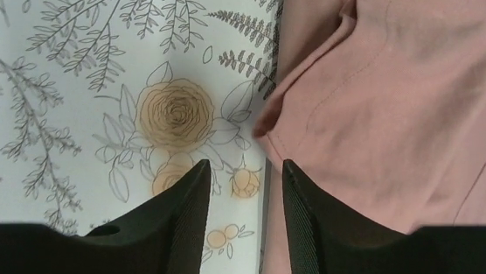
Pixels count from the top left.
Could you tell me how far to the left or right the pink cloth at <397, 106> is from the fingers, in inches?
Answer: 3.4 to the right
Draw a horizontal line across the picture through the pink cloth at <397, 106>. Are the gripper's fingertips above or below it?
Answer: below
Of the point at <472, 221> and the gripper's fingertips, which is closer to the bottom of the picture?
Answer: the point at <472, 221>
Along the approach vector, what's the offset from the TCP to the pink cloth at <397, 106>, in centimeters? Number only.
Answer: 5.1
